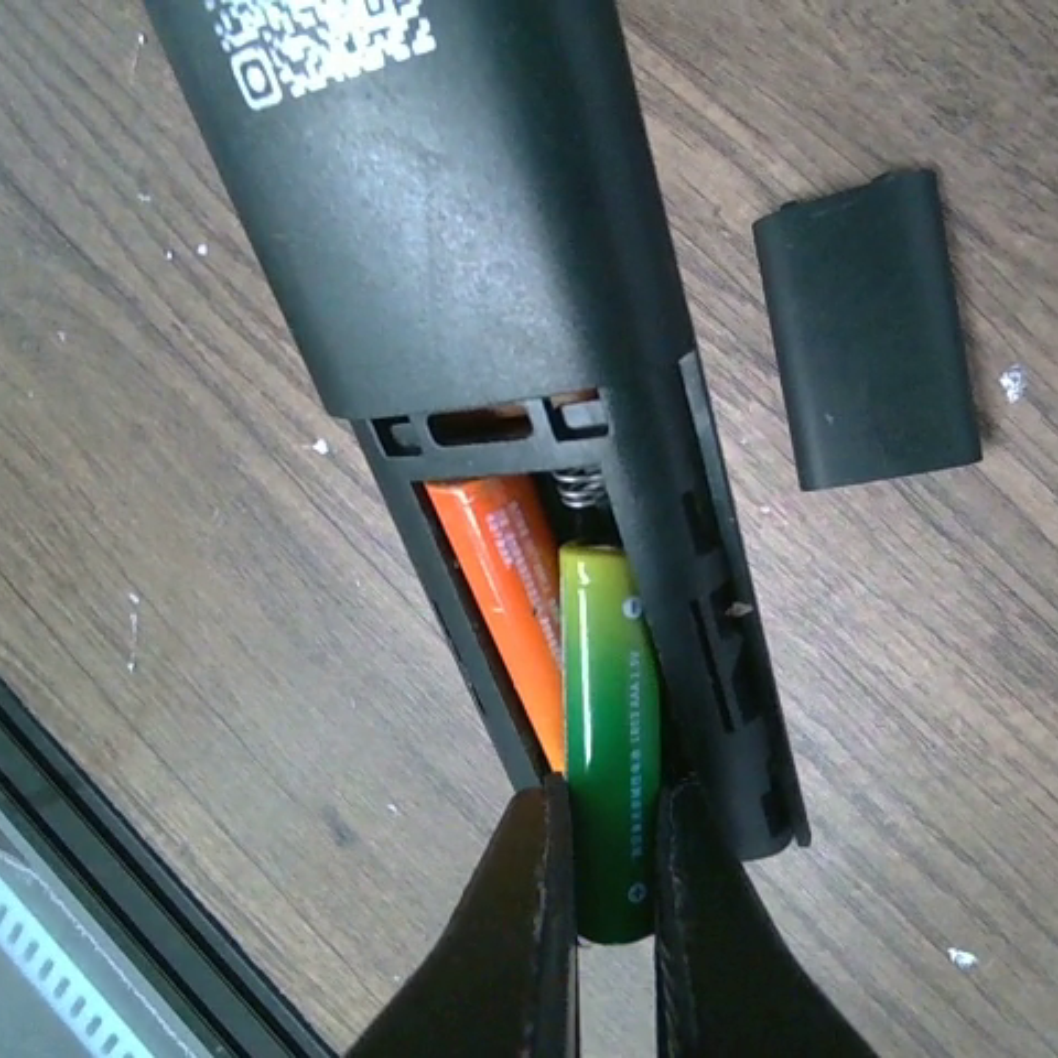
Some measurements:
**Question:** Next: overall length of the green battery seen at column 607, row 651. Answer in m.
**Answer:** 0.04m, roughly.

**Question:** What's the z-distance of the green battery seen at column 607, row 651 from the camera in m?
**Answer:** Roughly 0.09m from the viewpoint.

